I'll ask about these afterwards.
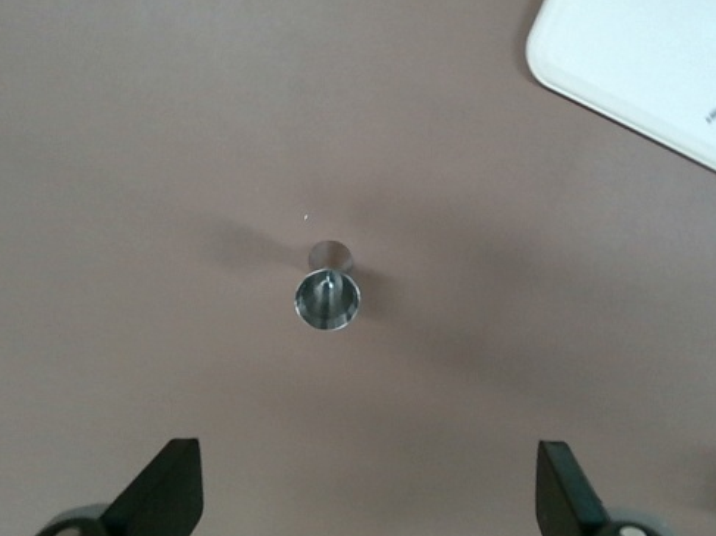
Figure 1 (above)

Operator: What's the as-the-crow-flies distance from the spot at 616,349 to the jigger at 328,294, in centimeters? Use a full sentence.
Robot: A straight line from the spot at 616,349 to the jigger at 328,294 would be 32.3 cm long.
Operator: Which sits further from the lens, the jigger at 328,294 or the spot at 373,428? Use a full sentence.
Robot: Between the spot at 373,428 and the jigger at 328,294, the greater distance from the camera belongs to the spot at 373,428.
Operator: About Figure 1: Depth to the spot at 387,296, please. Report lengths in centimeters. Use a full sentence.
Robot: The camera sees the spot at 387,296 at a depth of 54.4 cm.
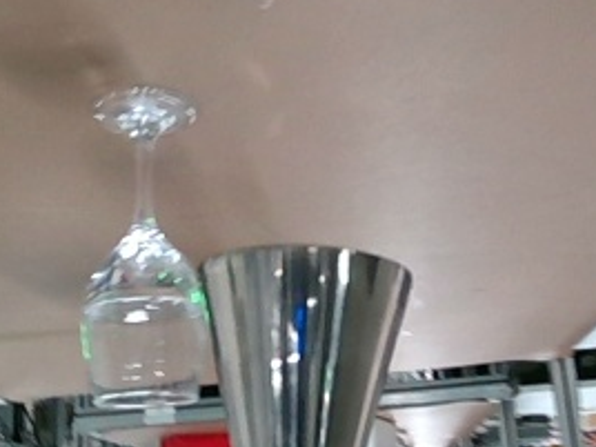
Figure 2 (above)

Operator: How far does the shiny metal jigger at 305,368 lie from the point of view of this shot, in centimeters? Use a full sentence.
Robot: In this image, the depth of the shiny metal jigger at 305,368 is roughly 14.4 cm.
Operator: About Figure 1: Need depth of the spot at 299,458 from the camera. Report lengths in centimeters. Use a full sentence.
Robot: Relative to the camera, the spot at 299,458 sits at a depth of 58.7 cm.
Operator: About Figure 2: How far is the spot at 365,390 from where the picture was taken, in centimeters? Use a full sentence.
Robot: In camera coordinates, the spot at 365,390 has a depth of 14.8 cm.
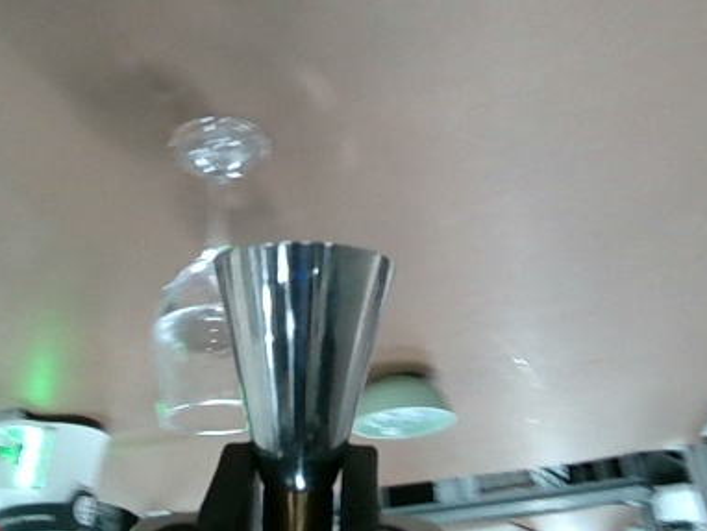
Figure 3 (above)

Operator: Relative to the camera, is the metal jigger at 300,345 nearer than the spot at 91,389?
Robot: Yes
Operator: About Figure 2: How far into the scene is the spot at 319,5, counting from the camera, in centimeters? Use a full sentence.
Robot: Along the camera's viewing axis, the spot at 319,5 is 48.5 cm out.
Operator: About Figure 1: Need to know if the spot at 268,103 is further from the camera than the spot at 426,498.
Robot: No
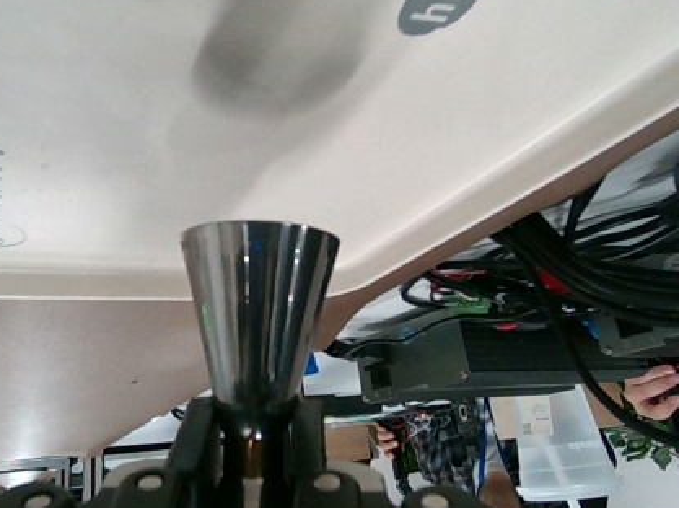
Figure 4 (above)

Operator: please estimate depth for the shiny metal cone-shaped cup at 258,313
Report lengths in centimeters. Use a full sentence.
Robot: The shiny metal cone-shaped cup at 258,313 has a depth from the camera of 14.2 cm.
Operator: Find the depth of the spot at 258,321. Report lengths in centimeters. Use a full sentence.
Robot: The distance from the camera to the spot at 258,321 is 14.2 cm.
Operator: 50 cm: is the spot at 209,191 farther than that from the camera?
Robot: No
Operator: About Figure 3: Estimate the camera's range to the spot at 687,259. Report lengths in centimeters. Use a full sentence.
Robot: The spot at 687,259 lies at roughly 73.4 cm from the camera.
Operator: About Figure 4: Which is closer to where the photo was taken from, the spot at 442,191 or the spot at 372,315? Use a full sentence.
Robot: Between the spot at 442,191 and the spot at 372,315, the lens is nearest to the spot at 442,191.
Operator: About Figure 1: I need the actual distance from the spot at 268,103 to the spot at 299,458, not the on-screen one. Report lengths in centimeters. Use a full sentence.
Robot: The distance separating the spot at 268,103 and the spot at 299,458 is roughly 34.8 cm.
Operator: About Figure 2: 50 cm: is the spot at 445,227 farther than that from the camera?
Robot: Yes
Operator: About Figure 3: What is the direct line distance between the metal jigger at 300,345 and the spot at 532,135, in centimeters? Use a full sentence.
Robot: The distance separating the metal jigger at 300,345 and the spot at 532,135 is roughly 42.4 cm.
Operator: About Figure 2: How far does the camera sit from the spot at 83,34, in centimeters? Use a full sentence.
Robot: The camera sees the spot at 83,34 at a depth of 50.0 cm.
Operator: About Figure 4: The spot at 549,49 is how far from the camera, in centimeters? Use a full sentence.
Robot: Measured from the camera, the spot at 549,49 is 16.6 cm away.
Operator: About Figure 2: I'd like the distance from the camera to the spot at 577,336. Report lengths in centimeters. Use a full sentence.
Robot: In camera coordinates, the spot at 577,336 has a depth of 155.4 cm.
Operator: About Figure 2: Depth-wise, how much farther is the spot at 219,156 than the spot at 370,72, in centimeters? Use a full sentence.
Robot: From the viewpoint, the spot at 219,156 is farther than the spot at 370,72 by approximately 11.4 cm.
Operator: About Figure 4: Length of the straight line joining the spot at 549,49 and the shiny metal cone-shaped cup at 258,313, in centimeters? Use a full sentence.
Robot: From the spot at 549,49 to the shiny metal cone-shaped cup at 258,313 it is 10.2 cm.
